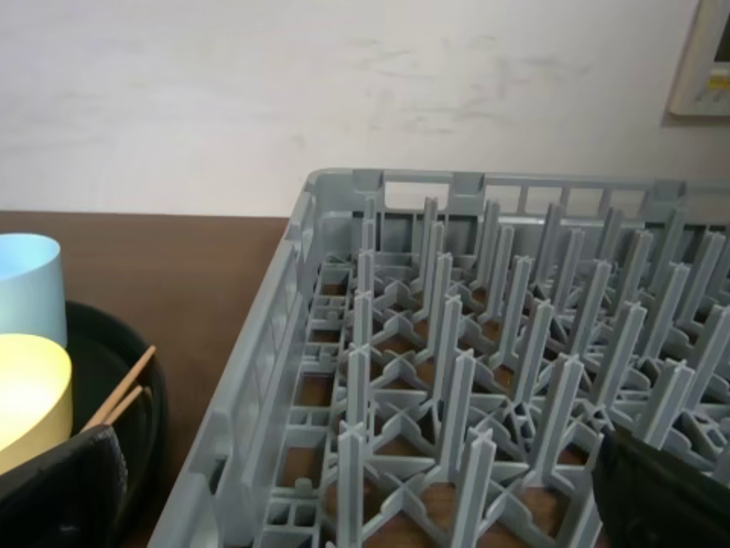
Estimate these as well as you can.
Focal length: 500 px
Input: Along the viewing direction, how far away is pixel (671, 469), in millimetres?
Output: Depth: 76 mm.
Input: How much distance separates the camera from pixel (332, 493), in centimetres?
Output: 26.1 cm from the camera.
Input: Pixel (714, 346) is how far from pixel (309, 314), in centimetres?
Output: Looks like 27.5 cm.
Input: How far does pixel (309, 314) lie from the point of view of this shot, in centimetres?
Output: It's roughly 39.9 cm from the lens.
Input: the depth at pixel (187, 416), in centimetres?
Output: It's about 33.2 cm away.
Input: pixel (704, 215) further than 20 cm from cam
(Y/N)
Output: Y
